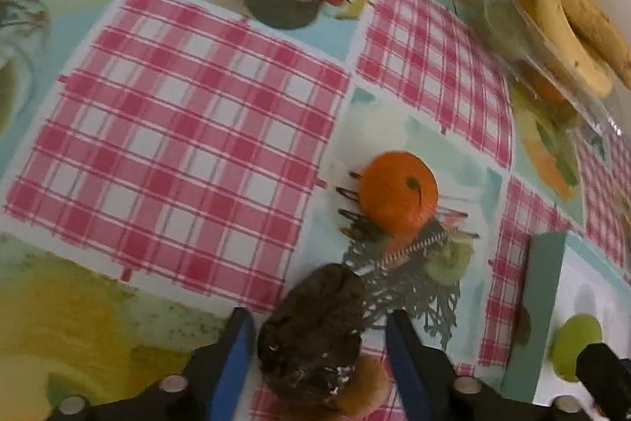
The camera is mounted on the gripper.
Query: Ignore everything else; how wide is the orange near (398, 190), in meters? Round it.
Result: approximately 0.03 m
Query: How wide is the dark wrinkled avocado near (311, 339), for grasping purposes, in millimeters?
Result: approximately 34 mm
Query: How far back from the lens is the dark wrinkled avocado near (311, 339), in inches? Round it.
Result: approximately 4 in
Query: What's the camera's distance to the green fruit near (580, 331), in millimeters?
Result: approximately 186 mm
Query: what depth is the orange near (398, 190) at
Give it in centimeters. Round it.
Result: approximately 14 cm
